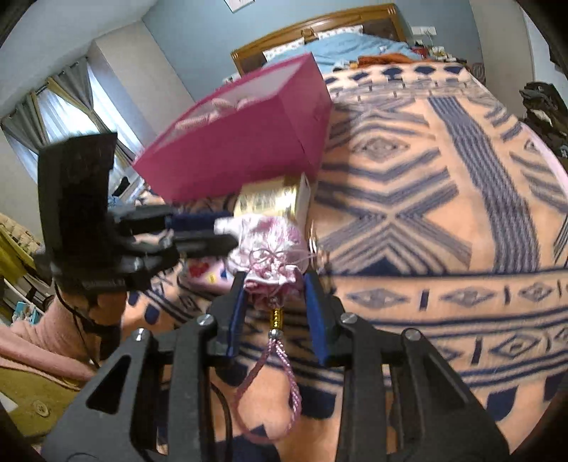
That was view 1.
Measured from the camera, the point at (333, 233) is 18.1 cm away.
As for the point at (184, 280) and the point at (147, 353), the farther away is the point at (184, 280).
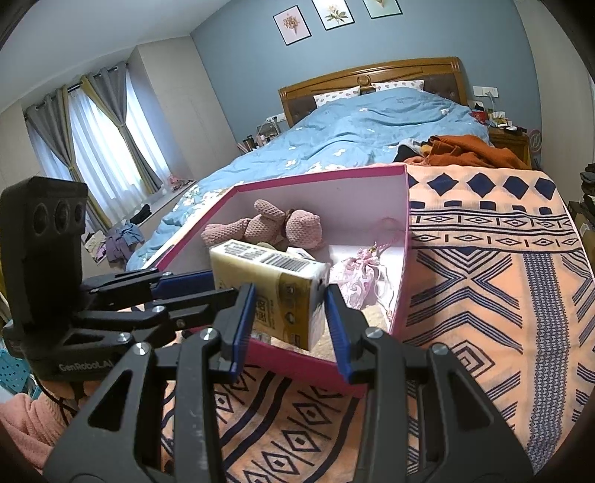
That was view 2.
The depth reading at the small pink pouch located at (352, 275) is 24.5 cm.
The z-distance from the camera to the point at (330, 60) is 163.8 cm.
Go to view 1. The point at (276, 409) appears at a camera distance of 10.4 cm.
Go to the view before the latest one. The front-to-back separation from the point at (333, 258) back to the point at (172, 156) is 9.2 cm.
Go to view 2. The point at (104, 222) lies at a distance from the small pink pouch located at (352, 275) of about 252.5 cm.
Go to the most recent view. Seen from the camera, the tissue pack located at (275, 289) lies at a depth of 11.4 cm.
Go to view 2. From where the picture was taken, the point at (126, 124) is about 190.6 cm away.
